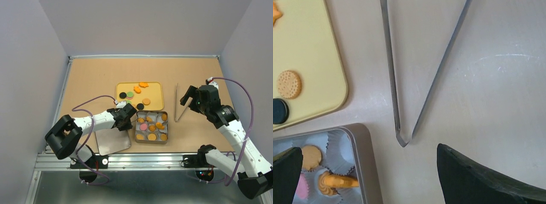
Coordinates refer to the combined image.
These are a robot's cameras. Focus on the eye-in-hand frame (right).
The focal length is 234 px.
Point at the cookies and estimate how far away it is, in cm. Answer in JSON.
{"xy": [289, 83], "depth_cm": 39.0}
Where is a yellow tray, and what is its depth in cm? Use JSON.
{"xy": [310, 48], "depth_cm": 38.3}
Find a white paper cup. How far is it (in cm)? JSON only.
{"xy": [341, 146], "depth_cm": 35.4}
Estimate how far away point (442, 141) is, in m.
0.320
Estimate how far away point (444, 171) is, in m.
0.134
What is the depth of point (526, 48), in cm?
27.8
